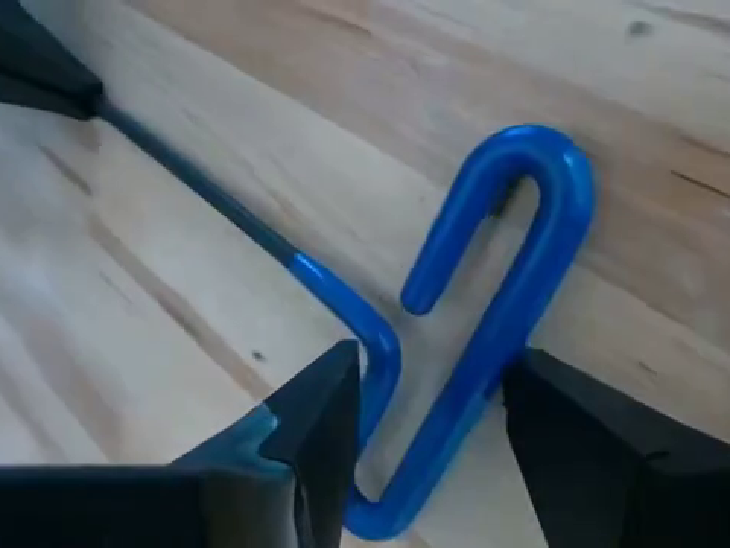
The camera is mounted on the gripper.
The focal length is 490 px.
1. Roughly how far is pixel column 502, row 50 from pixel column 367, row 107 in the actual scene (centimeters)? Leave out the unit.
3
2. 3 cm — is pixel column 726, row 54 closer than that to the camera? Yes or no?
no
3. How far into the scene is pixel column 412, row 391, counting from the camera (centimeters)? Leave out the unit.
10
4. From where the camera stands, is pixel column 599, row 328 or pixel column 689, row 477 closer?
pixel column 689, row 477
